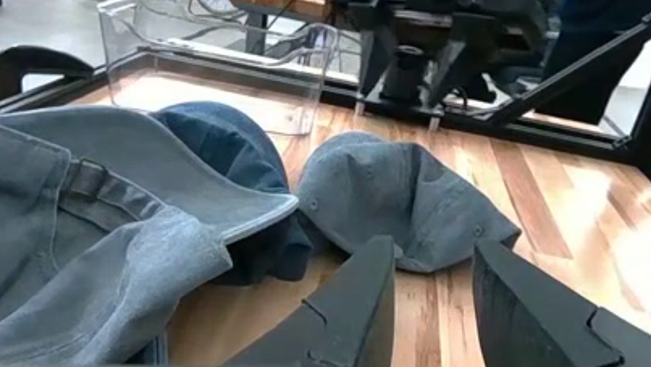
[request] Can you tell how far the denim hats at pixel <21, 228> is from the camera? Use a full sentence.
[reply] Looking through the camera, the denim hats at pixel <21, 228> are about 30.0 centimeters away.
[request] Which of these is closer to the viewer: the grey hat at pixel <393, 194> or the spot at <283, 7>? Use a full sentence.
[reply] Checking the grey hat at pixel <393, 194> against the spot at <283, 7>, the one with less depth is the grey hat at pixel <393, 194>.
[request] Let me know the depth of the spot at <509, 46>. Use a full sentence.
[reply] Along the camera's viewing axis, the spot at <509, 46> is 41.9 centimeters out.
[request] Need the farther of the spot at <583, 73> and the spot at <356, 139> from the camera. Use a full sentence.
[reply] Between the spot at <583, 73> and the spot at <356, 139>, the greater distance from the camera belongs to the spot at <583, 73>.
[request] So which is further, the spot at <480, 112> or the spot at <480, 16>? Use a full sentence.
[reply] Of the spot at <480, 112> and the spot at <480, 16>, the one farther from the camera is the spot at <480, 112>.
[request] How far away does the spot at <583, 162> sit from the point where this was shot? Use a full sentence.
[reply] The photo places the spot at <583, 162> at a depth of 69.3 centimeters.
